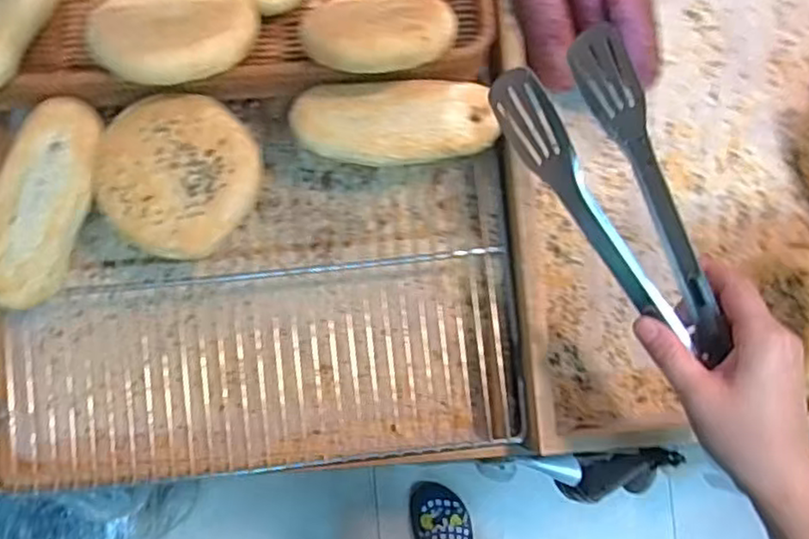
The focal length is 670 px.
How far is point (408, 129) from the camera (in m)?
0.484
